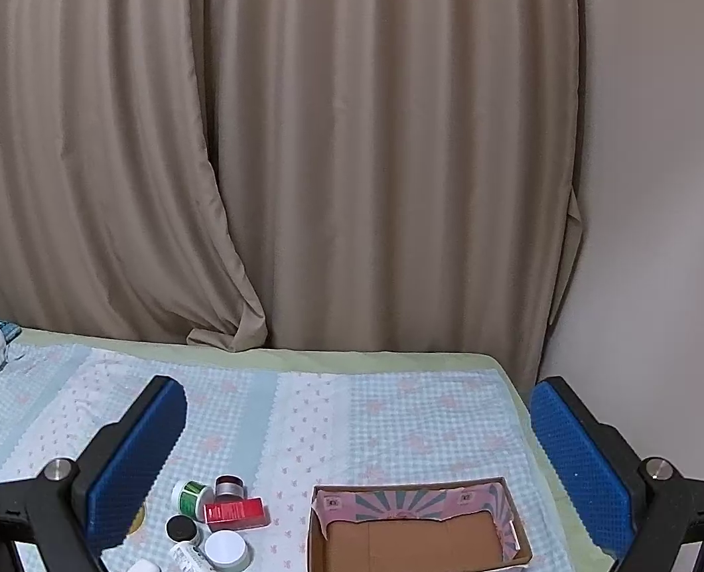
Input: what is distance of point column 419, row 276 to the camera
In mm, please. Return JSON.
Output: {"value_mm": 1074}
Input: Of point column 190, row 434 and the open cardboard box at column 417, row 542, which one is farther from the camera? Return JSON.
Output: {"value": "point column 190, row 434"}
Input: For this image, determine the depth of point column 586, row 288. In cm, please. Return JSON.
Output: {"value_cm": 92.7}
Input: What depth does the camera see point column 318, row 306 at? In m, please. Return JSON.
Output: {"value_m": 1.129}
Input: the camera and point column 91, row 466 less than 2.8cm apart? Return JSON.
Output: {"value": false}
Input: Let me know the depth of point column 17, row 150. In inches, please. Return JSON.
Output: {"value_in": 34.1}
